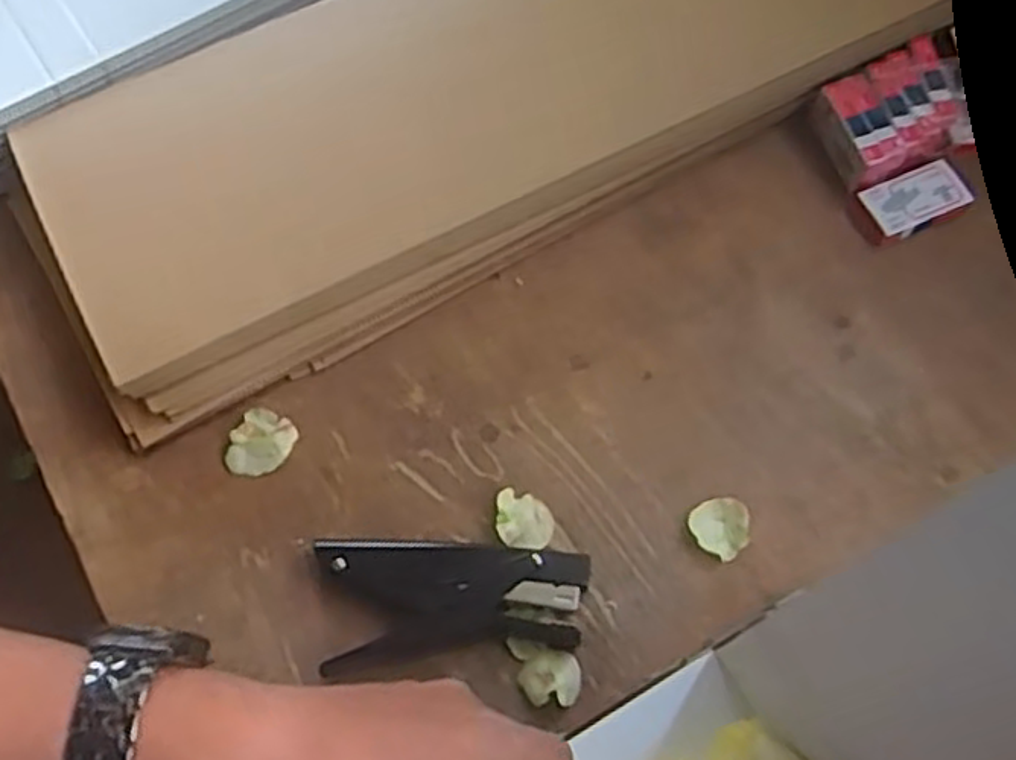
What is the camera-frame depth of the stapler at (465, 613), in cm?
54.0
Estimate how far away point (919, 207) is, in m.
0.642
